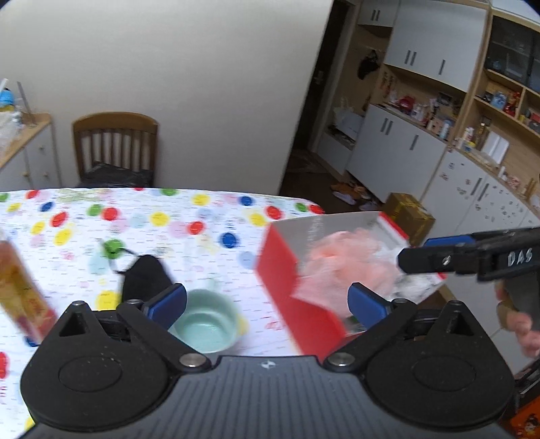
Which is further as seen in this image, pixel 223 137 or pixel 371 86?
pixel 371 86

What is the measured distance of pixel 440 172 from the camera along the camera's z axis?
158.0 cm

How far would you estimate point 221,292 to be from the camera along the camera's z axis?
38.8 cm

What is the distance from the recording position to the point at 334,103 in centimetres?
272.9

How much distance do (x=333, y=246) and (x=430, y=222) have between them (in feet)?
5.687

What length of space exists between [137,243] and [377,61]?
10.211 feet

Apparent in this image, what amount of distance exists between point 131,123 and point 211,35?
526mm

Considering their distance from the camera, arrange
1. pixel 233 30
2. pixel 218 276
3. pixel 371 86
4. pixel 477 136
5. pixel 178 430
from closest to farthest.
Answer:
pixel 178 430, pixel 218 276, pixel 233 30, pixel 477 136, pixel 371 86

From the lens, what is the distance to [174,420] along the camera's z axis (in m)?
0.037

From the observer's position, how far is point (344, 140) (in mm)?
2670

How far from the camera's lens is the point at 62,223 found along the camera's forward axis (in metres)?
0.394

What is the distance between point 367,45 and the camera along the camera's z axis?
2.277 meters

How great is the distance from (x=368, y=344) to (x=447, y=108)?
8.302 feet

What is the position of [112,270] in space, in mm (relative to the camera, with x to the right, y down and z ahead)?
(-256, 74, 357)

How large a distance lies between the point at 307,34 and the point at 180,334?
1.306 m

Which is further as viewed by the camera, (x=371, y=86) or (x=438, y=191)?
(x=371, y=86)

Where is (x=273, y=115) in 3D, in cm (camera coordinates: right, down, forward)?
(3.1, -56.4, 121.1)

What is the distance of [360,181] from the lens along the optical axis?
242.9 centimetres

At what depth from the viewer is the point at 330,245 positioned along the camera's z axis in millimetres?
319

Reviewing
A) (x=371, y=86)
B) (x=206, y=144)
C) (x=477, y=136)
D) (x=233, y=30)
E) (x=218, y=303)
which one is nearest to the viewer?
(x=218, y=303)

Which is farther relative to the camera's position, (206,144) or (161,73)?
(206,144)

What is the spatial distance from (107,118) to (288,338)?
3.671 feet

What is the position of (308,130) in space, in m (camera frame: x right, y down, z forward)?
(0.513, -1.210, 3.030)
